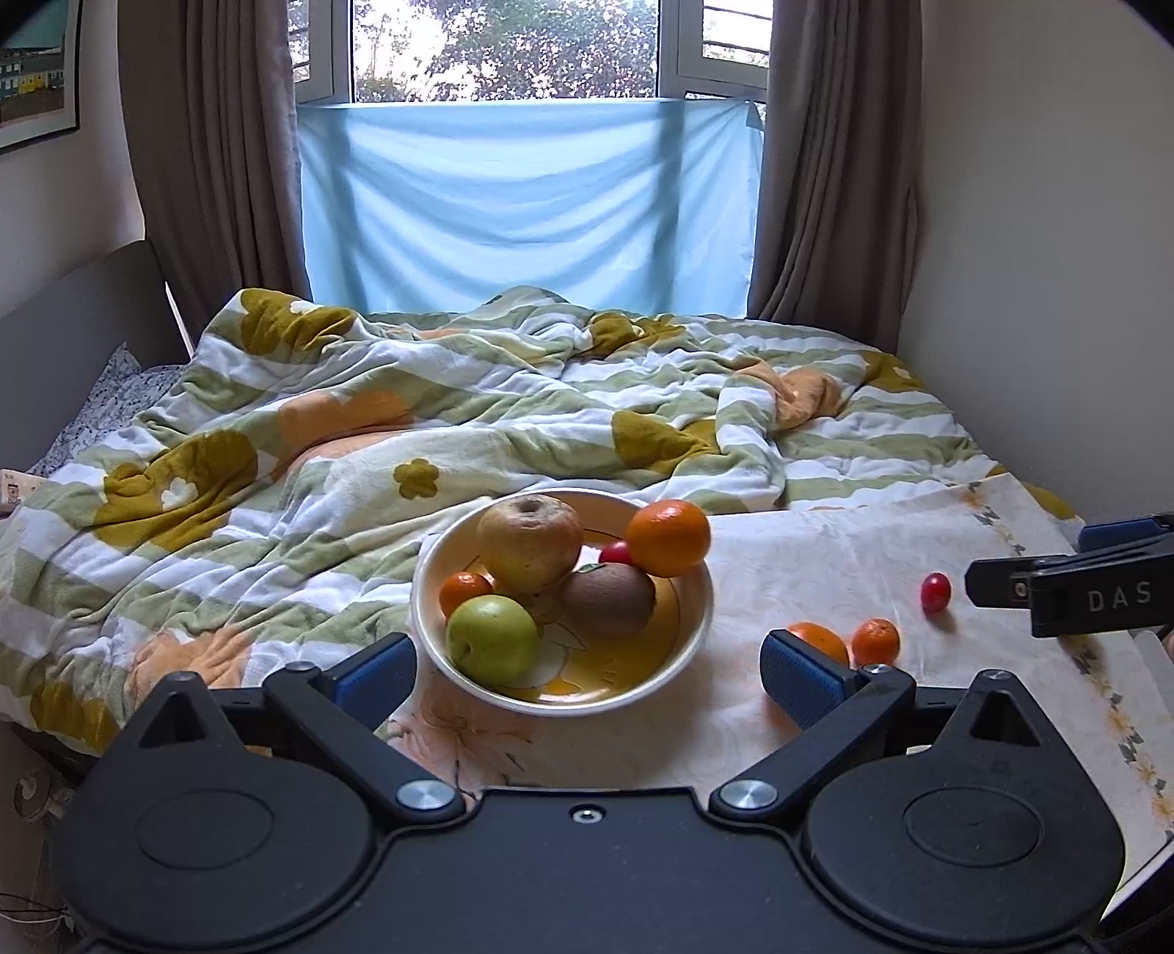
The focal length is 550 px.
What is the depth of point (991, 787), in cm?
5.2
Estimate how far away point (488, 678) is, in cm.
29.8
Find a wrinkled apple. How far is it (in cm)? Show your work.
Position in the image: (530, 542)
Endpoints: (487, 508), (566, 575)
Size in pixels = sqrt((566 - 487)^2 + (575 - 508)^2) = 104 px
True size: about 6.8 cm
Distance = focal length * true size / size in pixels = 550 * 6.8 / 104 = 36.0 cm
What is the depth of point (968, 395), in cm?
106.0
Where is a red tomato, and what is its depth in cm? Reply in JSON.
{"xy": [936, 591], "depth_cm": 36.1}
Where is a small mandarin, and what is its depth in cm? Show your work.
Position in the image: (464, 591)
Endpoints: (439, 604), (484, 576)
Size in pixels = sqrt((484 - 439)^2 + (604 - 576)^2) = 53 px
True size: about 3.5 cm
Distance = focal length * true size / size in pixels = 550 * 3.5 / 53 = 36.3 cm
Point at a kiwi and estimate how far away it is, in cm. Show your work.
Position in the image: (607, 599)
Endpoints: (561, 602), (654, 598)
Size in pixels = sqrt((654 - 561)^2 + (602 - 598)^2) = 93 px
True size: about 5.8 cm
Distance = focal length * true size / size in pixels = 550 * 5.8 / 93 = 34.3 cm
